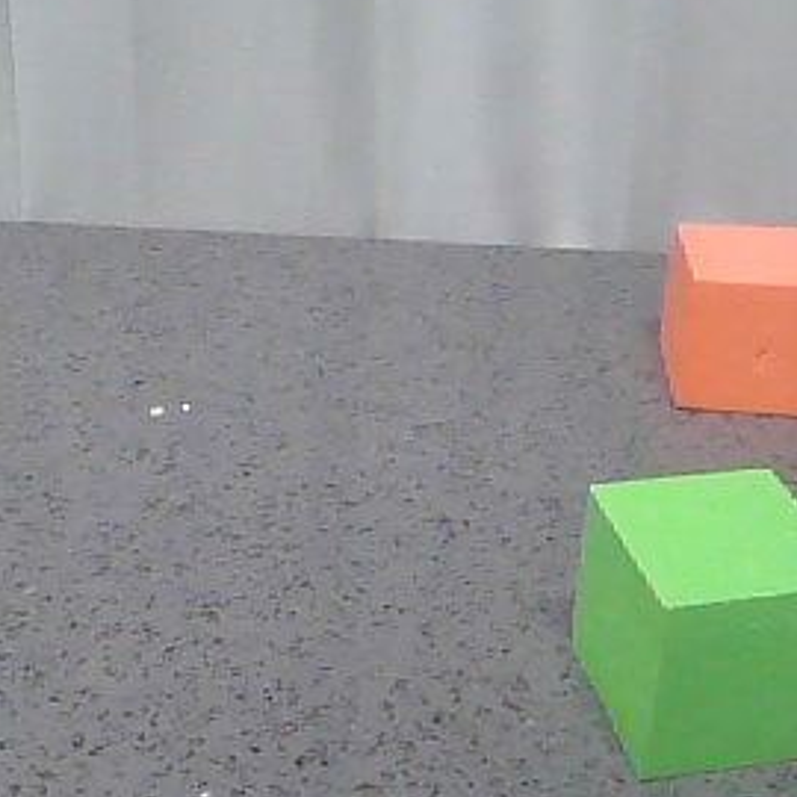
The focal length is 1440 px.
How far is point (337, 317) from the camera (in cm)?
67.2
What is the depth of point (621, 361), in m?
0.641
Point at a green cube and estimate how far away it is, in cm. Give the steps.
Position in the image: (712, 615)
Edges: (702, 477), (730, 765)
Size in the image = √((730 - 702)² + (765 - 477)²) = 289 px
Physical size ≈ 8.3 cm
Distance from the camera = focal length × physical size / size in the image = 1440 × 8.3 / 289 = 41.4 cm
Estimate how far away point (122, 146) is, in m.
0.741
